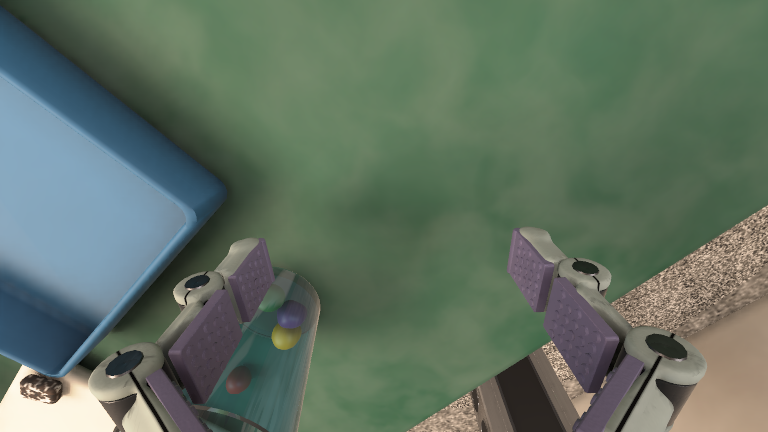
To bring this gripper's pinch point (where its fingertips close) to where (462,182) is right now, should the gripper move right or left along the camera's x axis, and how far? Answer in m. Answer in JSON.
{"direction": "right", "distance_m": 0.040}

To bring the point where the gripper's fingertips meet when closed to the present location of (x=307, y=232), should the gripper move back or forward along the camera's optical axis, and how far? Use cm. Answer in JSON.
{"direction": "forward", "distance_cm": 4.1}

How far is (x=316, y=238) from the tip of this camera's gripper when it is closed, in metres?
0.060

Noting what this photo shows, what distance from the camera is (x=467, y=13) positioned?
132mm

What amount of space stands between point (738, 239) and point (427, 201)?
1.632m

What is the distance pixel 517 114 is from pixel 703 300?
174.0cm

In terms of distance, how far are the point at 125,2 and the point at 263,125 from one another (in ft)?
0.234

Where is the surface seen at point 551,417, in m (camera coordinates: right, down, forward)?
(0.362, 0.436, 0.670)

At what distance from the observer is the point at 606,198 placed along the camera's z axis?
0.170 metres

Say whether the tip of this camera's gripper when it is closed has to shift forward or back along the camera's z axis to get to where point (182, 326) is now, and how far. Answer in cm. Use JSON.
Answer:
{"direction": "back", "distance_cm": 4.9}

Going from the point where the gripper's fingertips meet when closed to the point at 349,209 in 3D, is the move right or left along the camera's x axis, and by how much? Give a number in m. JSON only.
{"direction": "left", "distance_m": 0.022}

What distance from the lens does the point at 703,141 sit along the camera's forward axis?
15.6 centimetres

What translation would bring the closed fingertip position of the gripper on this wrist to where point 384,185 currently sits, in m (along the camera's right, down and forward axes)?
(-0.002, -0.033, 0.028)

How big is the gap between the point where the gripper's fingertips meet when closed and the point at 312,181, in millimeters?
60

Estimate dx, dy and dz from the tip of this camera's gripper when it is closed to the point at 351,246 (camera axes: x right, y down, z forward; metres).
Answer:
(-0.021, 0.001, 0.045)

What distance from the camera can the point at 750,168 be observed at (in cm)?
16.2

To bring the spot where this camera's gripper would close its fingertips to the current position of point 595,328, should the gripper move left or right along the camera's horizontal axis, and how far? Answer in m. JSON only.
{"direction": "right", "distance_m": 0.054}

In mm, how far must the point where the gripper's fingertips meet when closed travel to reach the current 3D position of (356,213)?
43

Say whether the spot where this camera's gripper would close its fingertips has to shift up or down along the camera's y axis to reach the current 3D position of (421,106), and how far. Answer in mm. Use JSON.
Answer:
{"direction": "up", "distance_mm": 69}

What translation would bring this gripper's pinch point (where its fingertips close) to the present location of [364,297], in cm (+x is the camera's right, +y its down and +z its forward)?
(-1.5, 3.6, 6.2)
